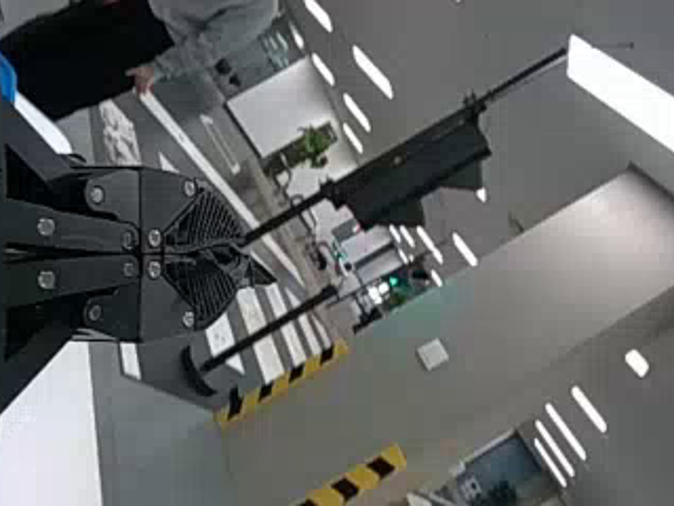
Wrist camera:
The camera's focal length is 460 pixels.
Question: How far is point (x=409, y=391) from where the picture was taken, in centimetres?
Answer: 222.7 cm.

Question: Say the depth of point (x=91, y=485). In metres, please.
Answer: 0.481 m.

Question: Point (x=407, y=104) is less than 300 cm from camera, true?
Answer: No.

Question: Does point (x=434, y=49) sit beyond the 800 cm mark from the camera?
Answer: No.

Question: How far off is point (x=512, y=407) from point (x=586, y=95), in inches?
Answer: 72.3 in.

